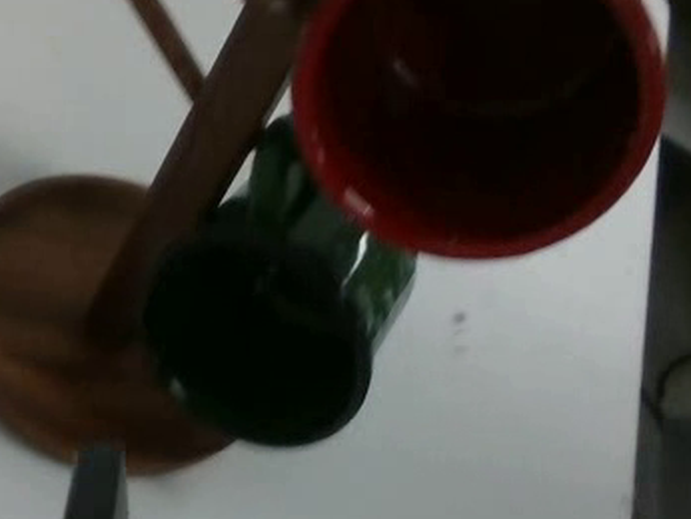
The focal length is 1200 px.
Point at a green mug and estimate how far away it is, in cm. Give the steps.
Pixel: (272, 308)
Opposite edges: (198, 232), (370, 370)
Size in pixels = √((370 − 198)² + (370 − 232)²) = 221 px
Actual size ≈ 7.2 cm
Distance from the camera = focal length × actual size ÷ size in pixels = 1200 × 7.2 ÷ 221 = 39.1 cm
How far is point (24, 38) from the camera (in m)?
0.57
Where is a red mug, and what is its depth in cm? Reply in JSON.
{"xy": [480, 74], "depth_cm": 39.6}
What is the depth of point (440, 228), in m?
0.35
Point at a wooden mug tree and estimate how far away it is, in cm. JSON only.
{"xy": [54, 264], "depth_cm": 48.2}
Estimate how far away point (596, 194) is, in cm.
32.8
